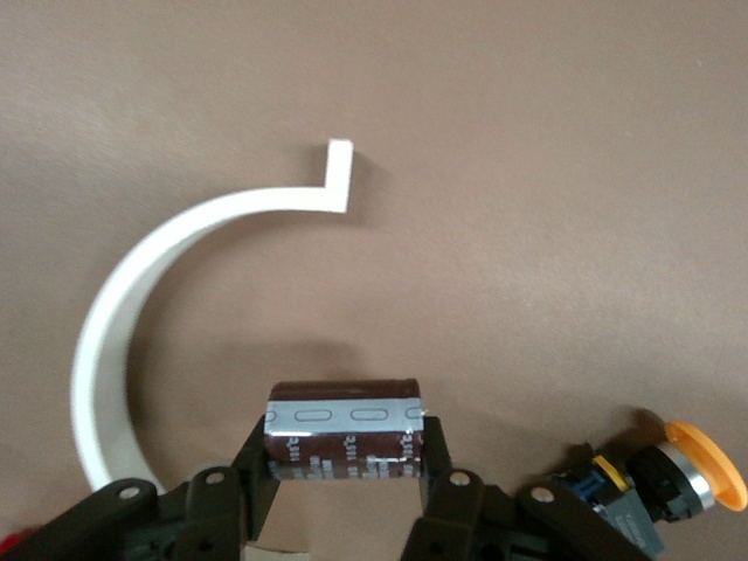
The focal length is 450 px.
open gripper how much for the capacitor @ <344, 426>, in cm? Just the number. 3
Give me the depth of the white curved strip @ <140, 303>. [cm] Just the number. 17
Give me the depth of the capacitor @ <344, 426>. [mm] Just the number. 133
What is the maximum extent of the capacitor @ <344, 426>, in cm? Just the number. 5
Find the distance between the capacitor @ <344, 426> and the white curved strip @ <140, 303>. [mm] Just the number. 95
